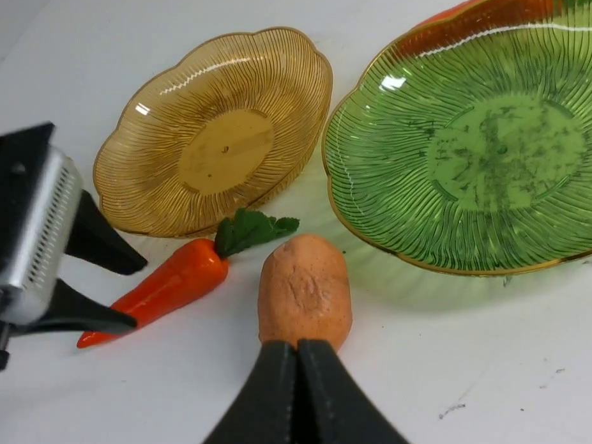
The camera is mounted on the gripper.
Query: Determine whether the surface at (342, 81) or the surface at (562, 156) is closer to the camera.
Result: The surface at (562, 156) sits closer.
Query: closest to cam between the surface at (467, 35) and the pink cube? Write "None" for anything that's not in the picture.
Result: None
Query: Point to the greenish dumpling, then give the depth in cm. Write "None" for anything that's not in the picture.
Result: None
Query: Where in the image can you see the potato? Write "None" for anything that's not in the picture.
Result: (304, 289)
